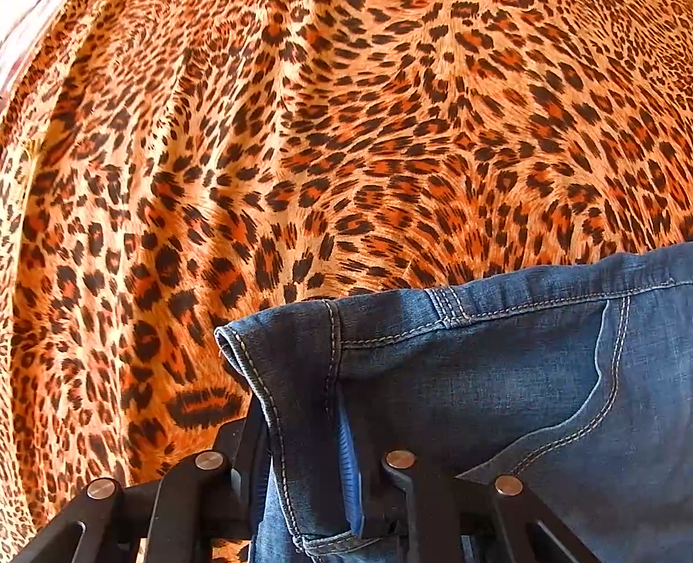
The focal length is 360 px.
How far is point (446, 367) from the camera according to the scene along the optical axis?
12.8cm

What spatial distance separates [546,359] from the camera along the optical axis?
0.439 feet

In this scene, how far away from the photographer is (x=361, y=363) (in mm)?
117

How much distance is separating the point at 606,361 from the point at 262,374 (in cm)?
15.1

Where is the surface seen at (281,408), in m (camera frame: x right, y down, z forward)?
(-0.019, 0.037, 0.099)

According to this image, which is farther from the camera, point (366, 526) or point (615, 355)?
point (615, 355)

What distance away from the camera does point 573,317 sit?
0.441 ft

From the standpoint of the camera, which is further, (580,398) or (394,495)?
(580,398)

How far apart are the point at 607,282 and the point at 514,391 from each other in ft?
0.226

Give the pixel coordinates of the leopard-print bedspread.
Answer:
(320, 120)

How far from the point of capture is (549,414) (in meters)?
0.131

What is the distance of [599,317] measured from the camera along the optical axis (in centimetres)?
13.7

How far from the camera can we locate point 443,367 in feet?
0.420

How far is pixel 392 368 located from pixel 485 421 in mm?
48

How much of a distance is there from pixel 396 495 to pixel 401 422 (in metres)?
0.052

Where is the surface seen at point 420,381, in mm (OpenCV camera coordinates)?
(28, 36, 126)

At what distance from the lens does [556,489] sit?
0.119 meters

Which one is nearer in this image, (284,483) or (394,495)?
(394,495)
